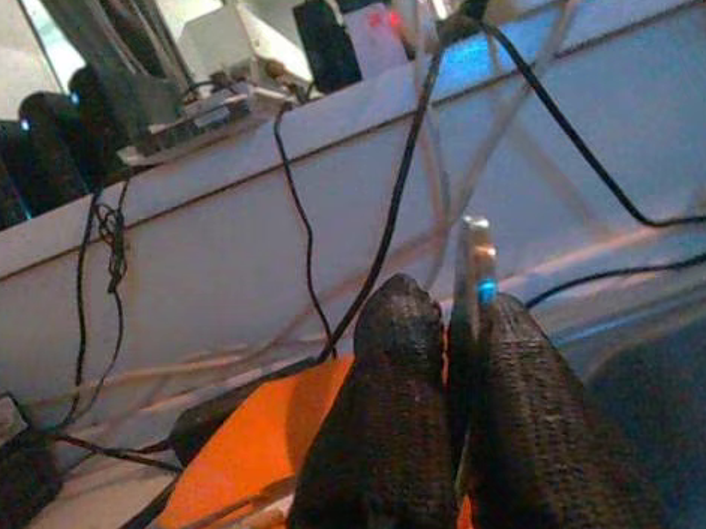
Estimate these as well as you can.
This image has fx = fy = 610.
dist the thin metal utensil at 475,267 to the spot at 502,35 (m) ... 0.38
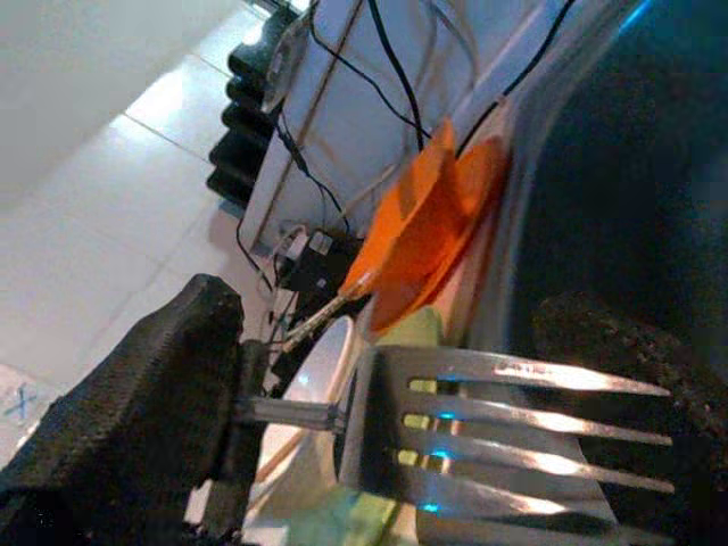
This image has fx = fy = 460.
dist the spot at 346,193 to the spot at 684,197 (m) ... 0.46
